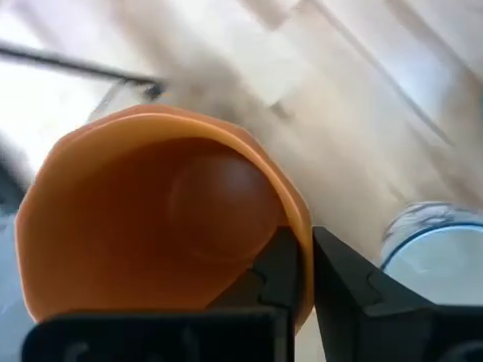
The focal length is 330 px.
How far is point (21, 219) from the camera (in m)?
0.094
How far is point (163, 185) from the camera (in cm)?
15.2
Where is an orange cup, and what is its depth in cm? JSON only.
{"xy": [162, 197], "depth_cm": 15.4}
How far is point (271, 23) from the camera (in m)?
0.274
